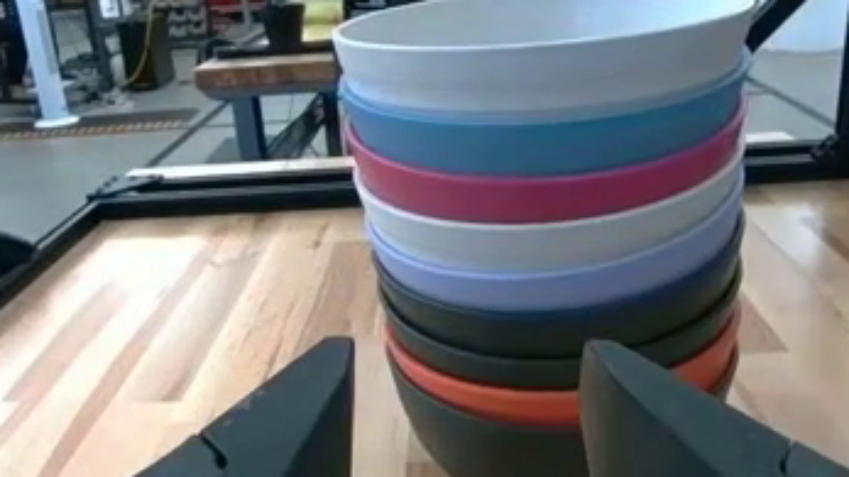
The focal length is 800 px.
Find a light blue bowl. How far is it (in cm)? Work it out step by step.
Pixel: (448, 145)
Edges: (362, 141), (735, 109)
Size in pixels = √((735 − 362)² + (141 − 109)²) = 374 px
Real size ≈ 12.4 cm
Depth = focal length × real size / size in pixels = 800 × 12.4 / 374 = 26.5 cm
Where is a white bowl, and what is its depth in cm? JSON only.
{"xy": [546, 50], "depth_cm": 23.0}
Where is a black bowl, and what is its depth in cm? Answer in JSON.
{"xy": [510, 333], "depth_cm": 27.2}
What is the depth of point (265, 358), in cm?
50.7
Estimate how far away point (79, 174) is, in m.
4.38
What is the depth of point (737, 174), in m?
0.28
